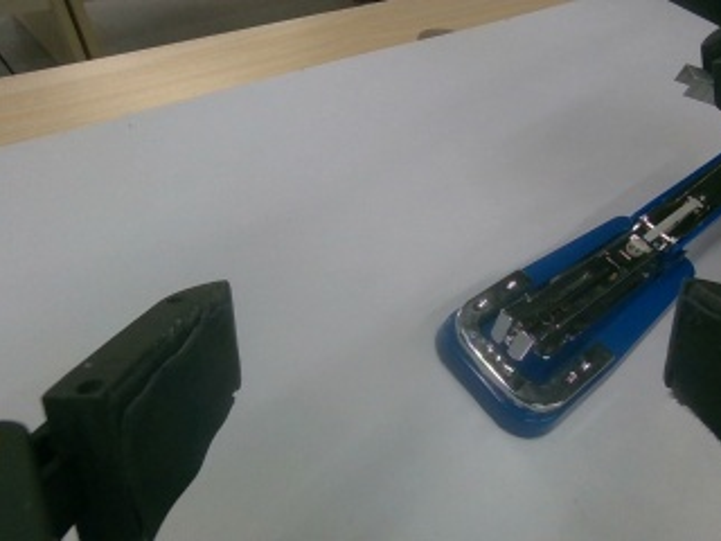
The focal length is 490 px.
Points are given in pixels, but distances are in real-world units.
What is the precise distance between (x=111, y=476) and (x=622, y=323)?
0.643ft

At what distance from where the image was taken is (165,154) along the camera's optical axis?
263mm

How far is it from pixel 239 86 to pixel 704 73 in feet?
0.809

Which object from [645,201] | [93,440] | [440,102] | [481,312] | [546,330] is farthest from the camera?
[440,102]

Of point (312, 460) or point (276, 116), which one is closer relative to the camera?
point (312, 460)

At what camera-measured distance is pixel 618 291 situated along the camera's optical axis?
0.195 meters

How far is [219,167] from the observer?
260 millimetres

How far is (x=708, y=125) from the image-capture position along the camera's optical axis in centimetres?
32.6

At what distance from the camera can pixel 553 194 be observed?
0.267 meters

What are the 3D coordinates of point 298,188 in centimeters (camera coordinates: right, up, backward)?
(-3.1, 4.2, -25.5)

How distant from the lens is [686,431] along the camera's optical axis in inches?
7.17

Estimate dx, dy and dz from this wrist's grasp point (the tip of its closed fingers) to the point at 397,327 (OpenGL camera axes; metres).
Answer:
(-0.004, -0.017, -0.093)

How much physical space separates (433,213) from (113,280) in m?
0.149

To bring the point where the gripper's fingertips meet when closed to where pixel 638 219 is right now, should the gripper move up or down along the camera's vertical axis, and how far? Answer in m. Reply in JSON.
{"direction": "up", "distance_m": 0.031}

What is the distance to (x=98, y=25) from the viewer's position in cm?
157.3

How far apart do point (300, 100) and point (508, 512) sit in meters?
0.249

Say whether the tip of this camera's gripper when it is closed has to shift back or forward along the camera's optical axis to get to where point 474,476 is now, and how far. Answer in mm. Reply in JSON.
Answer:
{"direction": "forward", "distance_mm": 56}

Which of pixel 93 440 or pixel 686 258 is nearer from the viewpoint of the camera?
pixel 93 440

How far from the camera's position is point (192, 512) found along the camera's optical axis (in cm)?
15.8

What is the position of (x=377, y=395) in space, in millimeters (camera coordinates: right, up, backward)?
(7, -48, -186)

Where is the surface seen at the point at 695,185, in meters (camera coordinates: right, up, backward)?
(0.166, 0.042, -0.227)

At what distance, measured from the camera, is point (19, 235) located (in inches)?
8.80

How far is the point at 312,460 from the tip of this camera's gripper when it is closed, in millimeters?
89

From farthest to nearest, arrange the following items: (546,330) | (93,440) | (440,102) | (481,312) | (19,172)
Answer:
(440,102)
(19,172)
(481,312)
(546,330)
(93,440)

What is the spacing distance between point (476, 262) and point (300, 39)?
265mm

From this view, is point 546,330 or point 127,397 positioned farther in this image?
point 546,330

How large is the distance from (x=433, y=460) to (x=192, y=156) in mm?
193
